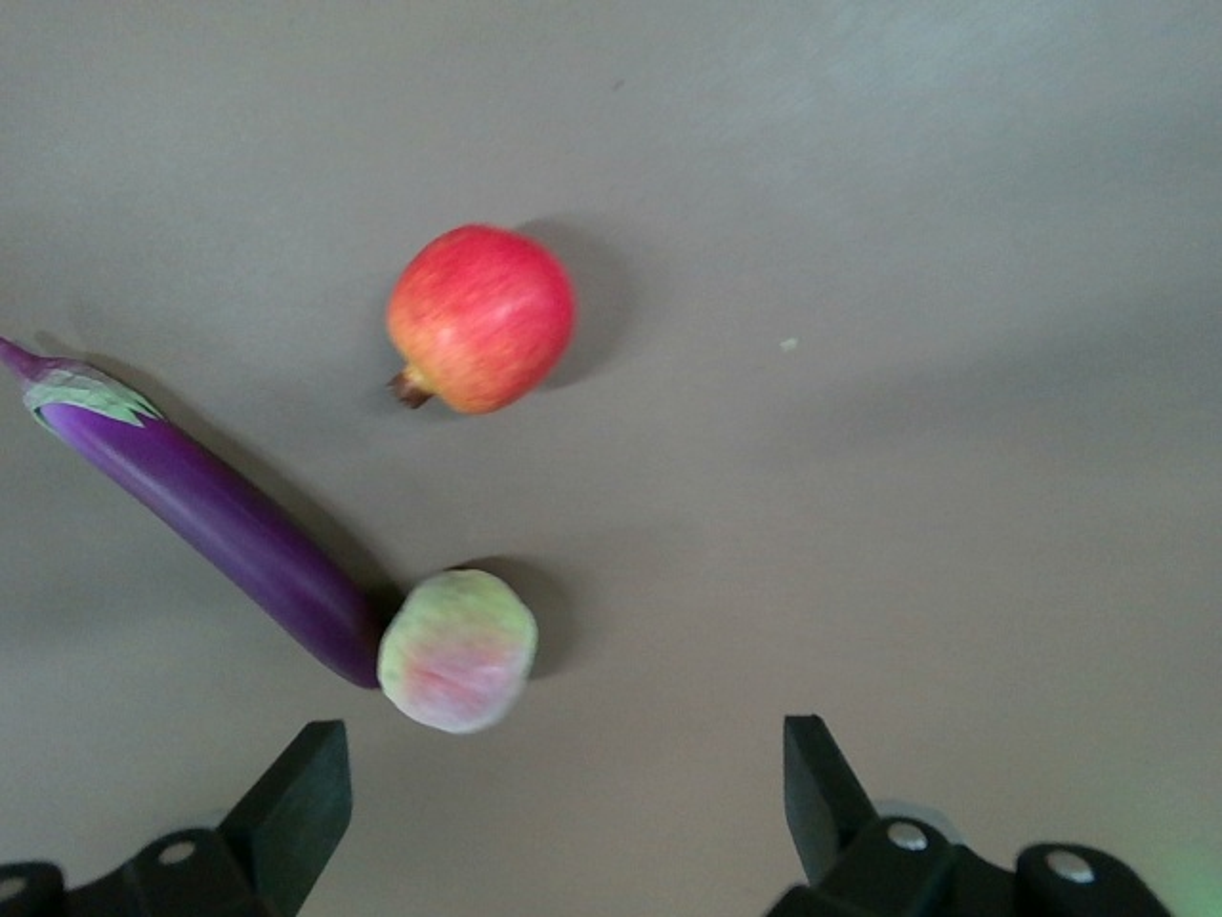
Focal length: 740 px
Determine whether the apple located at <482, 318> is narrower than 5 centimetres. no
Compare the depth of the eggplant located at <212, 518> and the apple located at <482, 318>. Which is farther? the eggplant
